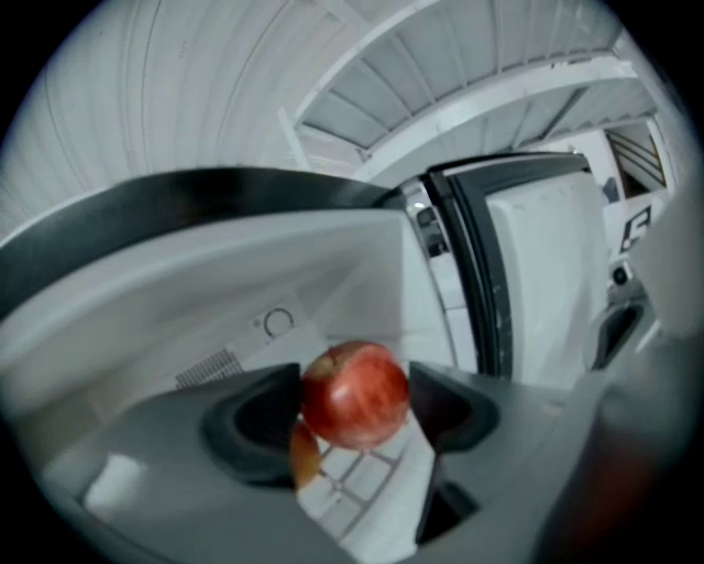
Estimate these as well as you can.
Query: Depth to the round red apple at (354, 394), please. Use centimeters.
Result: 8 centimeters
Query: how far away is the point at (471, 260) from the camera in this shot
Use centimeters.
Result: 11 centimeters
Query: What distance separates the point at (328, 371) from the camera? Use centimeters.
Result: 9 centimeters
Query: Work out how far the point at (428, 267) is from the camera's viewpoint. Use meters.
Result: 0.14 meters
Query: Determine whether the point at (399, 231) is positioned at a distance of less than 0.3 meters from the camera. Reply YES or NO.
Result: YES
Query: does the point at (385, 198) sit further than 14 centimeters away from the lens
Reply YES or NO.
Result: NO
